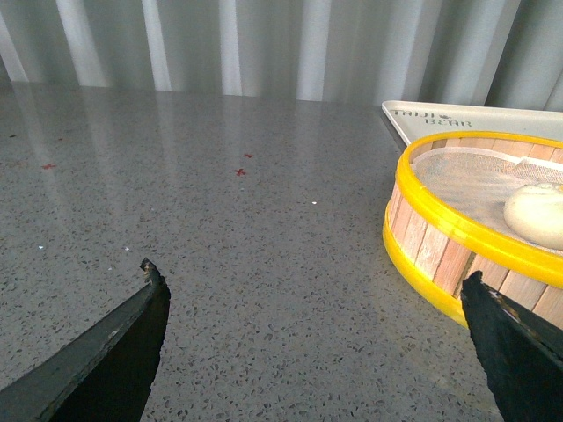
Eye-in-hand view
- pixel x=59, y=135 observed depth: 18.9 in.
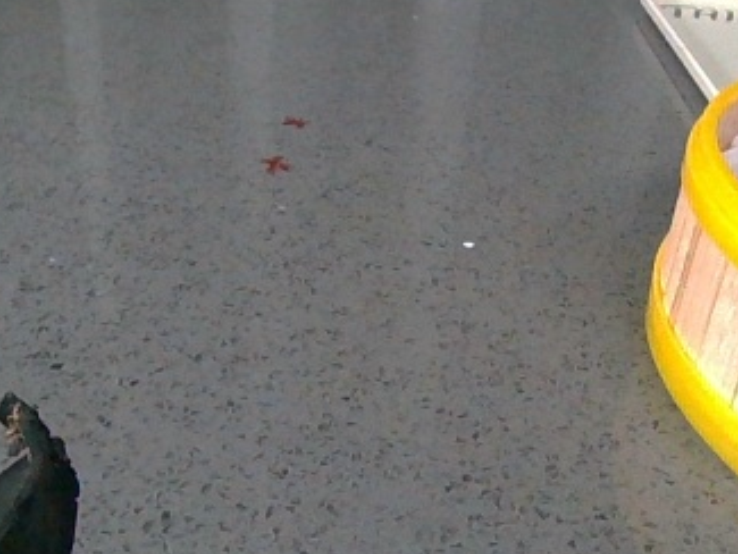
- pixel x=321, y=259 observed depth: 13.4 in.
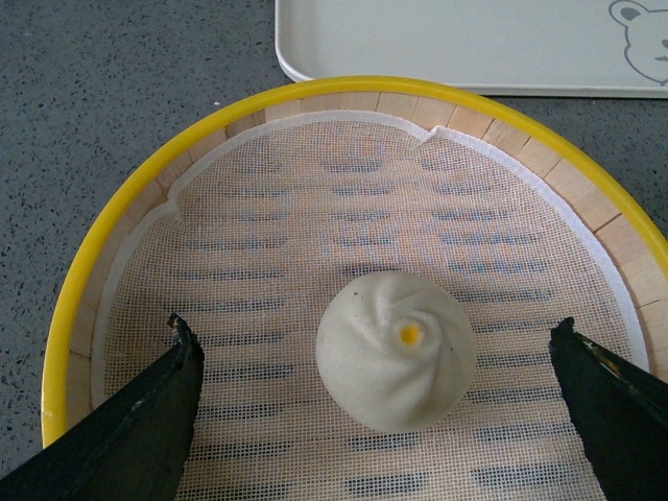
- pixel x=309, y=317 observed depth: 6.6 in.
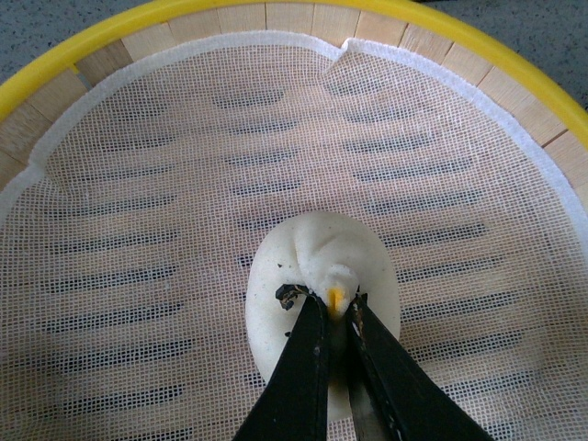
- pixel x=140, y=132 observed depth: 5.5 in.
